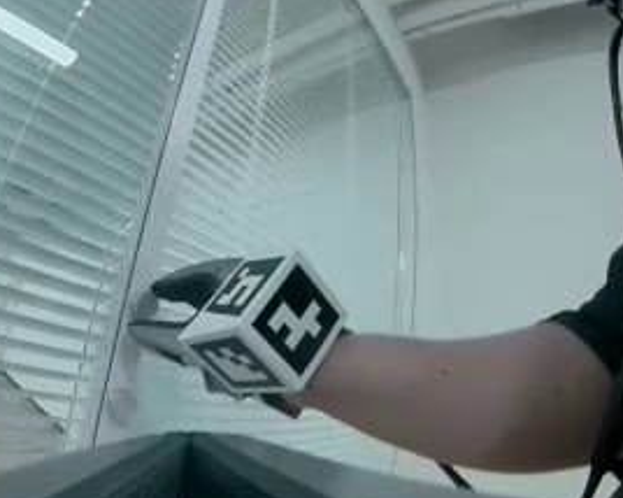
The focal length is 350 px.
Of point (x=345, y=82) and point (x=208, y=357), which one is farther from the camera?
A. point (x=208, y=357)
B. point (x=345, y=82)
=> B. point (x=345, y=82)
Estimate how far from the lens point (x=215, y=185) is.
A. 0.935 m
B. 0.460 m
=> B. 0.460 m
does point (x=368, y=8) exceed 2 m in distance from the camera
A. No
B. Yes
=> A. No
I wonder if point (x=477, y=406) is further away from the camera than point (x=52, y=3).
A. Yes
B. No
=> B. No
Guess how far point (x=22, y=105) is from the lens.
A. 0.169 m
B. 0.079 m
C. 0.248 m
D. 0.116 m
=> C. 0.248 m
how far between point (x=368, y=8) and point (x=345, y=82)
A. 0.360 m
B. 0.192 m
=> A. 0.360 m
